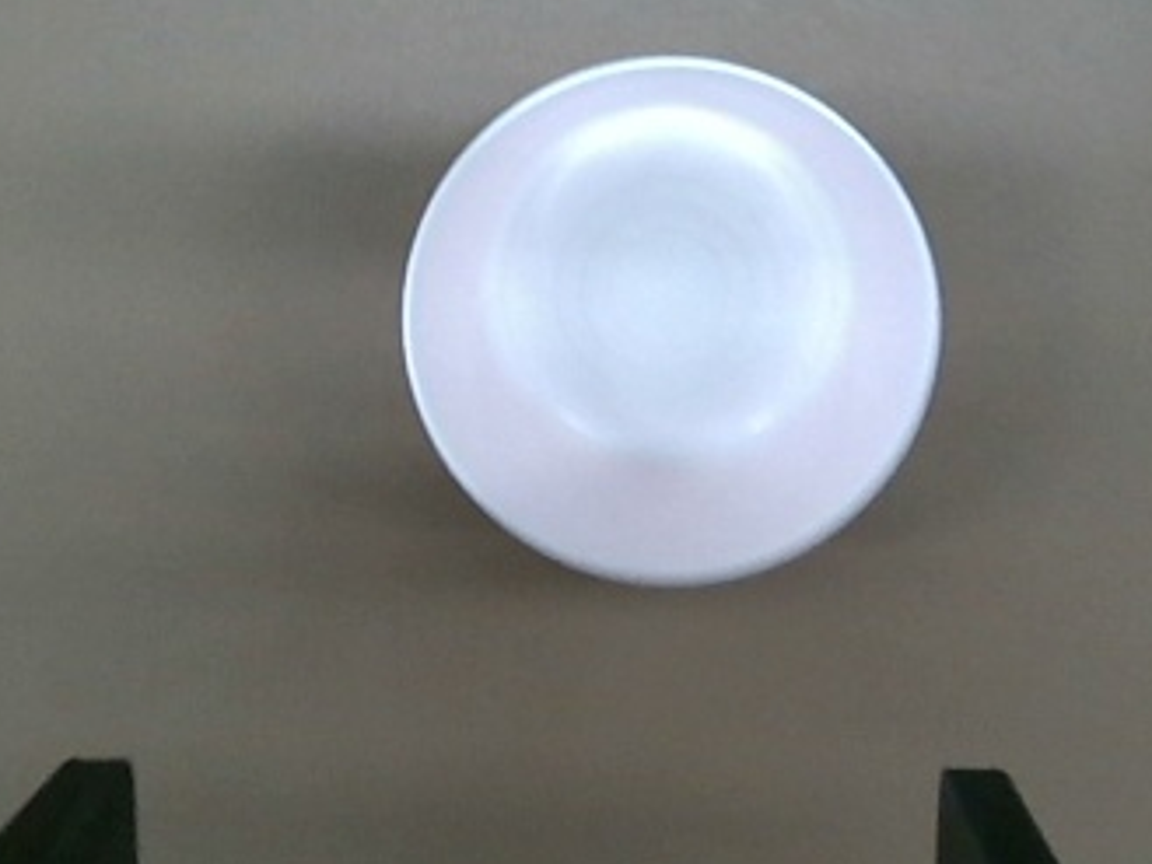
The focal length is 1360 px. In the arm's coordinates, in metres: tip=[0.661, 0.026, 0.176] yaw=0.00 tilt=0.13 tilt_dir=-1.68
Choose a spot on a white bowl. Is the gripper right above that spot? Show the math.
White bowl: at (674, 316)
Going straight down, the gripper lands at: (594, 385)
Gap right in the picture ≈ 0.019 m
Gap up in the picture ≈ 0.016 m
Picture right, in the arm's axes = (cos(yaw), sin(yaw)) = (cos(0.00), sin(0.00)) = (1.000, 0.000)
Picture up, in the arm's axes = (-sin(yaw), cos(yaw)) = (0.000, 1.000)
Move = gap right × picture right + gap up × picture up = 0.019 × (1.000, 0.000) + 0.016 × (0.000, 1.000) = (0.019, 0.016) m
New position = tip + move = (0.661, 0.026) + (0.019, 0.016) = (0.680, 0.042) m
Length of the move = √(0.019² + 0.016²) = 0.025 m
Lined up (within 0.02 m)? 0.025 ≥ 0.02, so no
